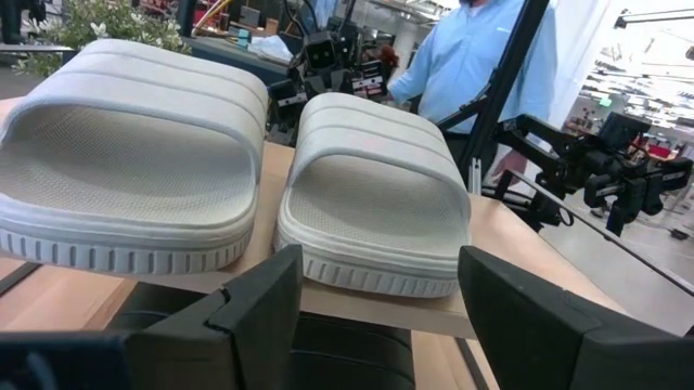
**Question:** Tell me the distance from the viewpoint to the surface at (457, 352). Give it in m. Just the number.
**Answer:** 0.336

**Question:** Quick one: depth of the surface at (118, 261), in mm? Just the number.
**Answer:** 120

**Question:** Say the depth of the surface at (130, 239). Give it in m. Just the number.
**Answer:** 0.118

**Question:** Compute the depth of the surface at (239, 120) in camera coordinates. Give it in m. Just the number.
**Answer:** 0.170

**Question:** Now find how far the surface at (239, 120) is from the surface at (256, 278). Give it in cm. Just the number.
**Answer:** 11.1

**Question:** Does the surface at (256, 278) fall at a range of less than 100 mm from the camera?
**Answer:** yes

